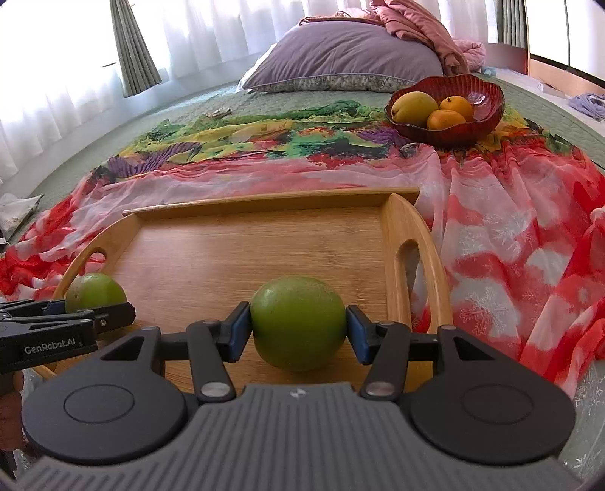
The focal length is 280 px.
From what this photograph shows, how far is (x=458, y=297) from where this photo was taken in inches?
7.18

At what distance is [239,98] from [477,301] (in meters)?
1.017

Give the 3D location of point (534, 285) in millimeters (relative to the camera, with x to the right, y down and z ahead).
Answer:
(191, 36, 168)

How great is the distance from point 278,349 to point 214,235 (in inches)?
7.56

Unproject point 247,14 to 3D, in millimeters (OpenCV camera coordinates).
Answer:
(-283, -1228, 1139)

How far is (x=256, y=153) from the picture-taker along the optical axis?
0.450 meters

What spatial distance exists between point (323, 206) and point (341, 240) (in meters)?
0.050

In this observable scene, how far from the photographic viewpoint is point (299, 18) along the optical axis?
1.145 meters

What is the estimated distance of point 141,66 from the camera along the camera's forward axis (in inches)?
48.01

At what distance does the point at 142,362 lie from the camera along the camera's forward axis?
0.063 metres

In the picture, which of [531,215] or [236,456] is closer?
[236,456]

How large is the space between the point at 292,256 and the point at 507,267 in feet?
0.622

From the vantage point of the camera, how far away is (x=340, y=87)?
738mm

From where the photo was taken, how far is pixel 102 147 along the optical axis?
0.963 meters

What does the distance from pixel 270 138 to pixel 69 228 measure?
0.421m

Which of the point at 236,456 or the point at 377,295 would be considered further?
the point at 377,295

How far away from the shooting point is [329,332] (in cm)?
12.2

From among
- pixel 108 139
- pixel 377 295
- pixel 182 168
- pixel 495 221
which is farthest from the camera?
pixel 108 139

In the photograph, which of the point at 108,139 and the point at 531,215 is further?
the point at 108,139

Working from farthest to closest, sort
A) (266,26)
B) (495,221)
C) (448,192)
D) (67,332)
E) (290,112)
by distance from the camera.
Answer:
(266,26), (290,112), (448,192), (495,221), (67,332)

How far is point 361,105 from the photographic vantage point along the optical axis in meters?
0.547

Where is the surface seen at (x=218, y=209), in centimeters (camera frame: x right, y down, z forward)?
(-9.2, -3.6, 30.8)
